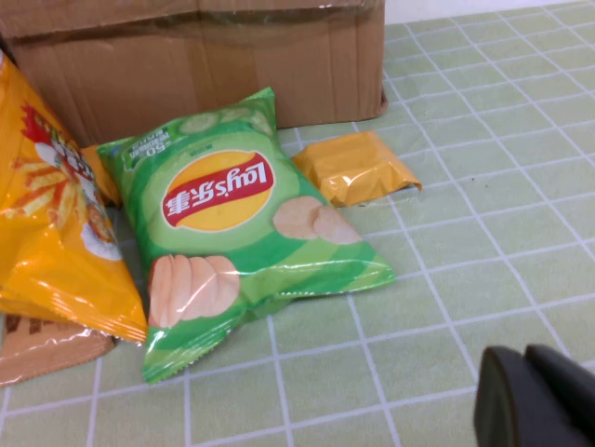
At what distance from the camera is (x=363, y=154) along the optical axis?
38.9cm

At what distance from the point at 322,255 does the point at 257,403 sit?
82 mm

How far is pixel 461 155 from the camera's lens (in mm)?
418

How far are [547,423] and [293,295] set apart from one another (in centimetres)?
22.0

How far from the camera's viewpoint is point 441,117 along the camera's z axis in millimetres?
458

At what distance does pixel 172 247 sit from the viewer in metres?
0.305

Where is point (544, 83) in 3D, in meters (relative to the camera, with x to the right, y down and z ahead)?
(0.211, -0.130, 0.483)

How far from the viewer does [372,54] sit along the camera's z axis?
1.385ft

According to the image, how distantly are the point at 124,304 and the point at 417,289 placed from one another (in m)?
0.164

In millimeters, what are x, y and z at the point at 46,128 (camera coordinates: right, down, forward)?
(-146, -62, 332)

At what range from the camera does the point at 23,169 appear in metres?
0.292

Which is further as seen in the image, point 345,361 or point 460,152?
point 460,152

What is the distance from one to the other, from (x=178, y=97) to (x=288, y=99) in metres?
0.087

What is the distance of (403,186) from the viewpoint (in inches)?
15.55

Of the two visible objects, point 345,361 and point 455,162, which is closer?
point 345,361

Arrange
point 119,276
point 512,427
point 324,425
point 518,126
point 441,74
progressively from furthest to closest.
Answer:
point 441,74 → point 518,126 → point 119,276 → point 324,425 → point 512,427

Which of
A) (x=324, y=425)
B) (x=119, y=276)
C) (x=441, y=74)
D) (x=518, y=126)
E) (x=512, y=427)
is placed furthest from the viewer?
(x=441, y=74)

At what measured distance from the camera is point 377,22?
15.85 inches

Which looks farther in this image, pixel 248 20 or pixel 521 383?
pixel 248 20

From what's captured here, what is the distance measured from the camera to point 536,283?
322 mm

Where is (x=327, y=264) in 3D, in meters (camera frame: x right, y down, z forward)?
(0.017, 0.015, 0.298)

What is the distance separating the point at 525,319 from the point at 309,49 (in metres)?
0.242

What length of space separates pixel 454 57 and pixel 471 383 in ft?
1.164
